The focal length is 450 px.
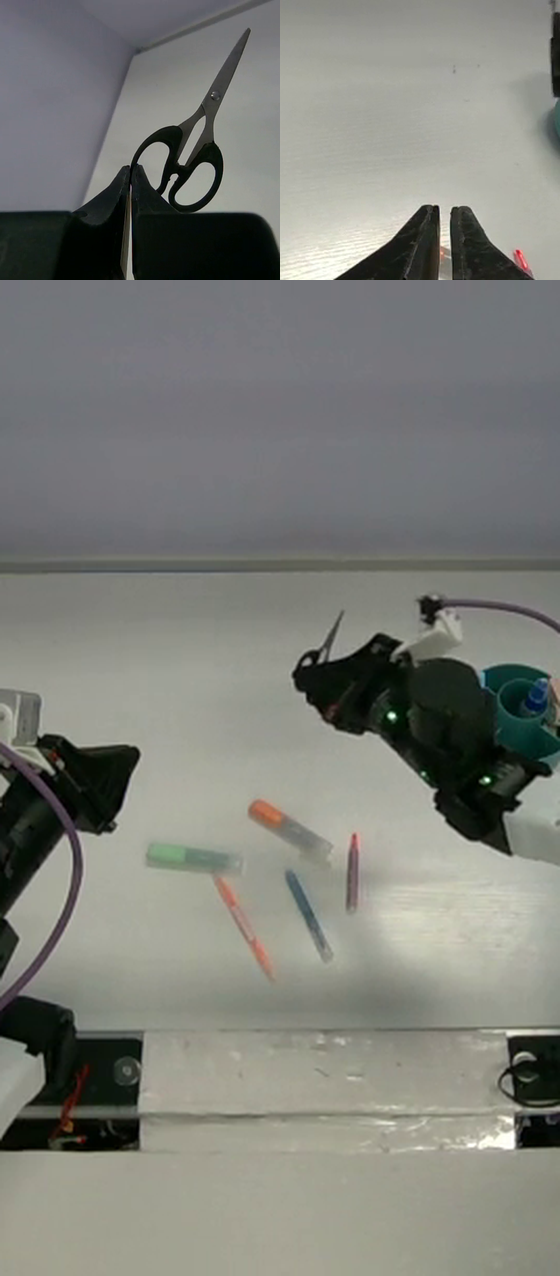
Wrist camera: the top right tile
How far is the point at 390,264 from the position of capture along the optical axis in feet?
0.31

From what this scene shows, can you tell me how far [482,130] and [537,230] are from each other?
144mm

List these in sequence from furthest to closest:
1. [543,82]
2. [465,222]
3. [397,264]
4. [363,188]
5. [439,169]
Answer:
1. [543,82]
2. [439,169]
3. [363,188]
4. [465,222]
5. [397,264]

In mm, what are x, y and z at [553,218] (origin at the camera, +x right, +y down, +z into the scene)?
(160, 93, 526)

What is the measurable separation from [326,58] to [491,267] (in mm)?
490

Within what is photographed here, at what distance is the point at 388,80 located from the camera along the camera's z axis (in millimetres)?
562

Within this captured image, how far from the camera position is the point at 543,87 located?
662 mm

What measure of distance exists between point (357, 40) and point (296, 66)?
9.2 cm

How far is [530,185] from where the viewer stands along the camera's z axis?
0.54m

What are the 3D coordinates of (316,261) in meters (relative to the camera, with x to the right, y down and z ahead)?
(-0.091, 0.108, 0.403)

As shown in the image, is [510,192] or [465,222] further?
[510,192]

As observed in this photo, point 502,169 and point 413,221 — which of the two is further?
point 502,169

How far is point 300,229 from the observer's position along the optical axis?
1.366ft

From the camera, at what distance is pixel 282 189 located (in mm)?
434

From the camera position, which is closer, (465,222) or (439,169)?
(465,222)

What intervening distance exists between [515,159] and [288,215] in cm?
28.0

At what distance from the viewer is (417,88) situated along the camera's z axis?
0.57 meters

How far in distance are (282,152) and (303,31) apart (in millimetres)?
174

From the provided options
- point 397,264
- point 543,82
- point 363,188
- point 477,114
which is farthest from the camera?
point 543,82

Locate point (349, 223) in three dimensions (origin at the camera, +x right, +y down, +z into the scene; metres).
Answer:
(-0.066, 0.080, 0.436)

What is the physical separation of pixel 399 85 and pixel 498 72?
16.1 centimetres

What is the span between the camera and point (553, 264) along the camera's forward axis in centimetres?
48.7

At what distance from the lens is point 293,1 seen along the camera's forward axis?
0.58 metres
